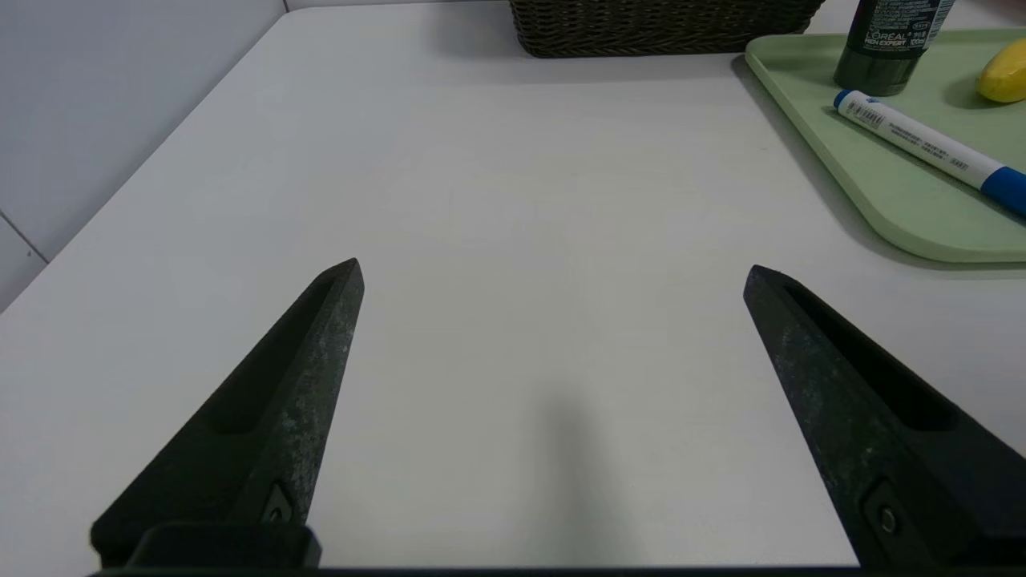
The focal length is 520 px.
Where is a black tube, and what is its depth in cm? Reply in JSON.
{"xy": [895, 25], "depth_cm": 33.0}
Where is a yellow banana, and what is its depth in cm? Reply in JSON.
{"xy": [999, 69], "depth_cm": 32.6}
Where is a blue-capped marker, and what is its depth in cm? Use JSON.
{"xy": [999, 181], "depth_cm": 26.6}
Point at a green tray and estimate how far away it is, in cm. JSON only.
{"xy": [927, 213], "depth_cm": 26.7}
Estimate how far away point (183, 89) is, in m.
0.39
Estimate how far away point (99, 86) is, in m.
0.31
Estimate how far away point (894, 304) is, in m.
0.23
